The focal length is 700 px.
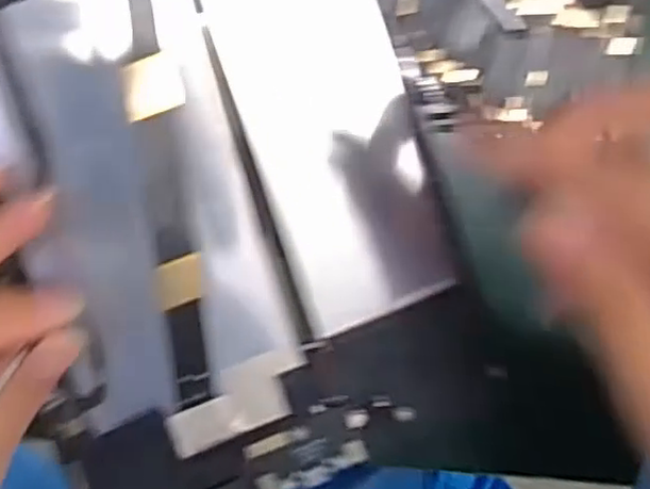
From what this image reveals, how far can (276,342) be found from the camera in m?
0.240

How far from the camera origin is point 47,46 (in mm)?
194

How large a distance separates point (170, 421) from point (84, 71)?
11.7 centimetres

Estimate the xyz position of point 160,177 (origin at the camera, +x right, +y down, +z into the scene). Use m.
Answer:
(-0.052, -0.021, 0.216)

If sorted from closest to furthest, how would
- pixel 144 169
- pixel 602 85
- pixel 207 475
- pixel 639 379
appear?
1. pixel 639 379
2. pixel 144 169
3. pixel 207 475
4. pixel 602 85

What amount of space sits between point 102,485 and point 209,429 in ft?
0.126

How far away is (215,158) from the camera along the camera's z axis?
0.219 m

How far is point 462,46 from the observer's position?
321mm

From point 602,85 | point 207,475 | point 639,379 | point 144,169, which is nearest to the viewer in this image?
point 639,379

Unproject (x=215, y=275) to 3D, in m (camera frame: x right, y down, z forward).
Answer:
(-0.036, 0.010, 0.229)

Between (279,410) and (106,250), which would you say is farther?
(279,410)

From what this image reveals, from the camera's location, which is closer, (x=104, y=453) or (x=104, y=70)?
(x=104, y=70)

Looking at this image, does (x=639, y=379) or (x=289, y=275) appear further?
(x=289, y=275)

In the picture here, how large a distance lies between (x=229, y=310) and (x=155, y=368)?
0.099ft

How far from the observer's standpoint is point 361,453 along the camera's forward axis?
257 mm

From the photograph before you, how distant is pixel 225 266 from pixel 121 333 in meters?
0.040

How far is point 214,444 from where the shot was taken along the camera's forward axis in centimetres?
24.3

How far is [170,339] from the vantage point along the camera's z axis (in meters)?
0.229

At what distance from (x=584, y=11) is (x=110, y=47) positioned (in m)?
0.234

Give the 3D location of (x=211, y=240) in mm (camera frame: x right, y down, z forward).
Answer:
(-37, -1, 226)

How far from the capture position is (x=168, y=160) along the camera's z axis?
0.215 meters

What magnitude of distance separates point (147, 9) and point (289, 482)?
162mm

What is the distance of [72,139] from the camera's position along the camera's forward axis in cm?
20.3
